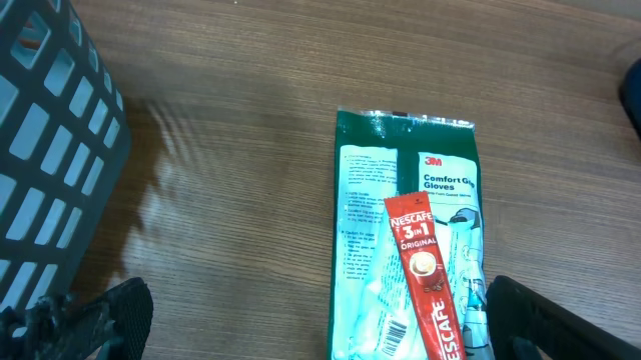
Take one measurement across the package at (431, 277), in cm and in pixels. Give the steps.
Physical size ≈ 2.7 cm
Edges: (407, 283), (446, 274)
Size in the image = sqrt((446 - 407)^2 + (283 - 274)^2) = 40 px
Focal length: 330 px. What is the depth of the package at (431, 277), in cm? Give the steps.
Depth = focal length * physical size / size in the image = 330 * 2.7 / 40 = 22.3 cm
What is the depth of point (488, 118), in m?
0.33
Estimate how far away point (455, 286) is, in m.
0.25
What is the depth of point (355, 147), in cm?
29.5
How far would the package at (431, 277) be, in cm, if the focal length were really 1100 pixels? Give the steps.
Depth = focal length * physical size / size in the image = 1100 * 2.7 / 40 = 74.2 cm
